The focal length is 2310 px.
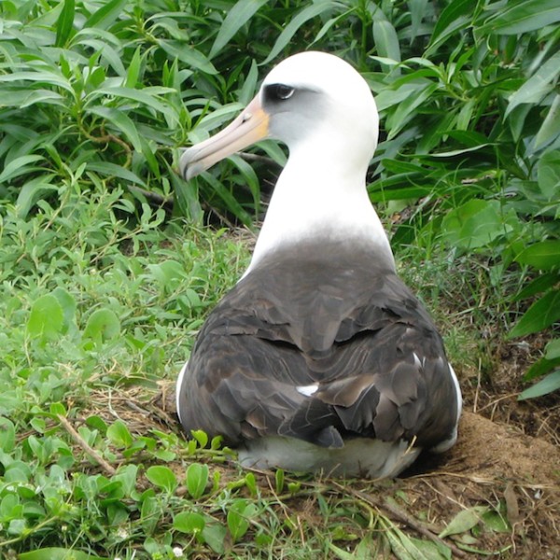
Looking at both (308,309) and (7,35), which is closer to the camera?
(308,309)

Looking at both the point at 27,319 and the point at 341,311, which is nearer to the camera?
the point at 341,311

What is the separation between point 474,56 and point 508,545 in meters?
4.20

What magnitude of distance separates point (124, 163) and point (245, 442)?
5.00 metres

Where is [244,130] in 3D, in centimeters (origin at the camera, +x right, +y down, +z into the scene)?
(-15, -64, 985)

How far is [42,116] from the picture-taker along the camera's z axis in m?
12.0

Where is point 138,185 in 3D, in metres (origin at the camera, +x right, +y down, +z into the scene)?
(-0.74, -0.50, 12.15)

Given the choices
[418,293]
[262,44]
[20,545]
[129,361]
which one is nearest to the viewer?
[20,545]

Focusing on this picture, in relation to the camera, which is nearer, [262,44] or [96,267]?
[96,267]

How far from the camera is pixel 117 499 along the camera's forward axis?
6.81 metres

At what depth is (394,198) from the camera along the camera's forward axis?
430 inches

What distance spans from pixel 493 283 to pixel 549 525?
2.62 m

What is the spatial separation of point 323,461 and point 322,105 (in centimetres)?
225

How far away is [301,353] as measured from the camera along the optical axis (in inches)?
287

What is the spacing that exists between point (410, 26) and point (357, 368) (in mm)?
6138

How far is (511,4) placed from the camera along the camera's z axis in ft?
28.8

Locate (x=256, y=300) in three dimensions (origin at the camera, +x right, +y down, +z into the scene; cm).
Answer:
(-8, 7, 786)

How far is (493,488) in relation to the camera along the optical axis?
7746mm

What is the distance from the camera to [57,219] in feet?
36.2

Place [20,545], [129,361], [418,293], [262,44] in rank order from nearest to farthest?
[20,545]
[129,361]
[418,293]
[262,44]

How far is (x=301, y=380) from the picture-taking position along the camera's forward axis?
7.06 meters

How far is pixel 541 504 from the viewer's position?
7.75 m

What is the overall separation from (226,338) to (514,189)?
314 cm
